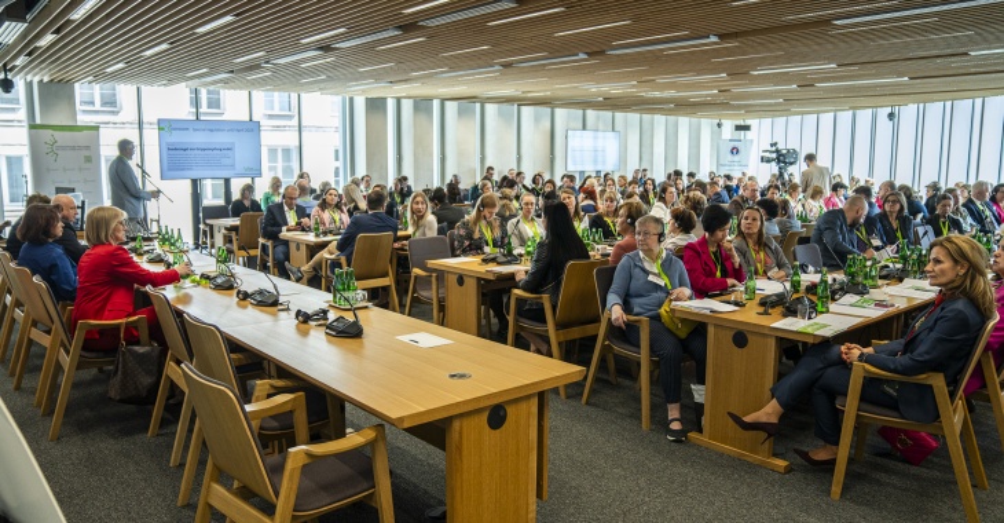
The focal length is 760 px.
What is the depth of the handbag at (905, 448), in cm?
407.0
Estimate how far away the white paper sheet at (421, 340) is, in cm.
346.5
